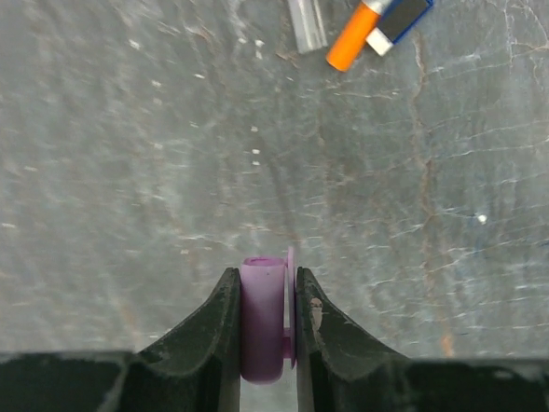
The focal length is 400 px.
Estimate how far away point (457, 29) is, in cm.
18.2
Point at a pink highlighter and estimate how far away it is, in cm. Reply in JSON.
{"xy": [267, 272], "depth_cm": 12.0}
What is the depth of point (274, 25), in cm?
21.2
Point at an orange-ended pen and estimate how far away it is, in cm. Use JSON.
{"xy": [349, 42], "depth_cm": 19.4}
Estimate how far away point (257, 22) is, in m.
0.214
